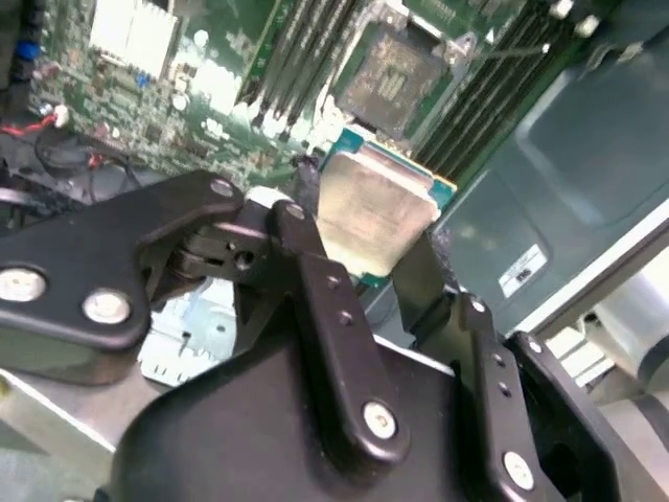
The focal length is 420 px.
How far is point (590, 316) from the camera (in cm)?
37.5
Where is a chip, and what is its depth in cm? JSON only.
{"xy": [398, 73], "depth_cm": 26.8}
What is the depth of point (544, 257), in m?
0.215
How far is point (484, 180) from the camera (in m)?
0.299
